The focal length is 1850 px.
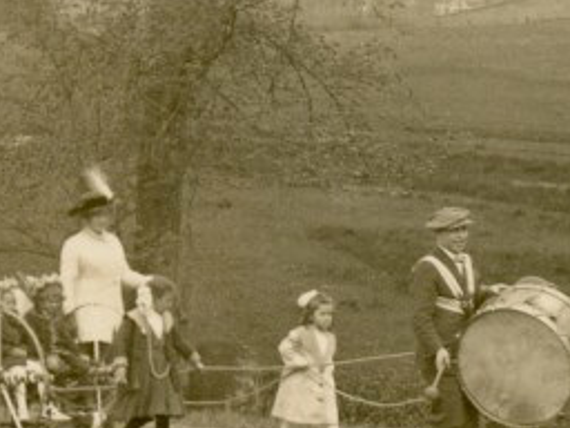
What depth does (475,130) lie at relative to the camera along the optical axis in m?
40.3

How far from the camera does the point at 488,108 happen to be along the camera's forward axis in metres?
42.4

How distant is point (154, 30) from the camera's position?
22895 millimetres

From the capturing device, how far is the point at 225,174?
973 inches

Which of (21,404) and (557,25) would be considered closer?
(21,404)

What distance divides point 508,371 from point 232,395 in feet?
35.4

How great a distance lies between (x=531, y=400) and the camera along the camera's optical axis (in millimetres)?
11758

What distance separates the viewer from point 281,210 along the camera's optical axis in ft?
112

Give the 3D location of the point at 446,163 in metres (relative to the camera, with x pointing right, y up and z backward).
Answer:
(3.21, 1.00, -37.84)

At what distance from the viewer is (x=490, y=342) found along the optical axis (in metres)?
11.8

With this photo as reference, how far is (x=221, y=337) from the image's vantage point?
86.4 feet

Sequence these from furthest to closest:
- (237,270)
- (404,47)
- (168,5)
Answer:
(404,47)
(237,270)
(168,5)

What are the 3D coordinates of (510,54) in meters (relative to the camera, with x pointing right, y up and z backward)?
(5.64, 4.00, -47.63)

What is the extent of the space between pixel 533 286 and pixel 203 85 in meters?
12.0

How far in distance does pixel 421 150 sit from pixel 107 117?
4.51m

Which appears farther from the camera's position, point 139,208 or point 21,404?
point 139,208

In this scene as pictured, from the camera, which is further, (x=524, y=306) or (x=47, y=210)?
(x=47, y=210)

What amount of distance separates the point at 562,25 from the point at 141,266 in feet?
92.6

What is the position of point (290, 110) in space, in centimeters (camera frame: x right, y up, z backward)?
(7, 139, -2497)

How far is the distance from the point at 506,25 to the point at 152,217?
1127 inches

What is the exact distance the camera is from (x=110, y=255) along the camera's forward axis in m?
14.9

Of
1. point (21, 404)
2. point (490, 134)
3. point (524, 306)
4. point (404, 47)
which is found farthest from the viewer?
point (404, 47)

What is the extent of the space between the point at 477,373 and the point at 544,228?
21721 millimetres
